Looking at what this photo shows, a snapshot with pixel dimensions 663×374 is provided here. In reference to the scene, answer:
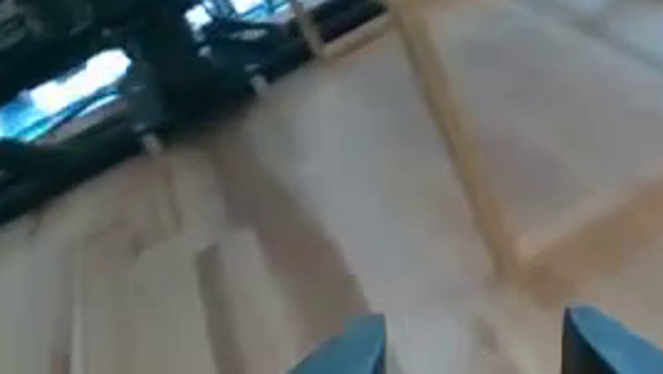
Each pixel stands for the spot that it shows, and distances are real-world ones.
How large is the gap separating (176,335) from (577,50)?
326 mm

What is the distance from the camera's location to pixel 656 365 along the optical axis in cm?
8.3

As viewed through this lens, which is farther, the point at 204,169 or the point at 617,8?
the point at 204,169

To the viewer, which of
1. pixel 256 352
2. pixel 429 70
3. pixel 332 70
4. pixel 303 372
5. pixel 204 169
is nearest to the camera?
pixel 303 372

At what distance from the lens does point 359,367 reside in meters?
0.08

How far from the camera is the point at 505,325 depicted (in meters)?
0.37

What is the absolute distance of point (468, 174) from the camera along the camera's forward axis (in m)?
0.36

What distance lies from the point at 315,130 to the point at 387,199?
0.465ft

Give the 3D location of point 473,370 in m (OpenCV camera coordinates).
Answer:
(0.064, 0.082, 0.352)

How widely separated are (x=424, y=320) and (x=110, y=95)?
470mm

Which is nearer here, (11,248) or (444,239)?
(444,239)

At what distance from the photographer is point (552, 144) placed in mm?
468

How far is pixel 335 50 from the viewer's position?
2.392ft

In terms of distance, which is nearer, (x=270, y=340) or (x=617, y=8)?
(x=270, y=340)

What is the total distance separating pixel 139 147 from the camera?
73.8 cm

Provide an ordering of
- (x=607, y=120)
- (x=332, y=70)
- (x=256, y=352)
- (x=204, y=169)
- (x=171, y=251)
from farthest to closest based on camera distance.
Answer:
1. (x=332, y=70)
2. (x=204, y=169)
3. (x=171, y=251)
4. (x=607, y=120)
5. (x=256, y=352)

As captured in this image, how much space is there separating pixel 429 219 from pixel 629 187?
0.381ft

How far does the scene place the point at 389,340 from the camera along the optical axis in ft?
1.29

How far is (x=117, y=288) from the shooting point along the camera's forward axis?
0.56 meters

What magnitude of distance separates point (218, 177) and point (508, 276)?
0.30 m

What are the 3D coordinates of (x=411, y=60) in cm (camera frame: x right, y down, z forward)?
(3.4, -5.2, 33.1)

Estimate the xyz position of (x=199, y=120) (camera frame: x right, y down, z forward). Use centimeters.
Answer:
(-11.7, -6.0, 73.5)

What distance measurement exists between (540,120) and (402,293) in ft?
0.52
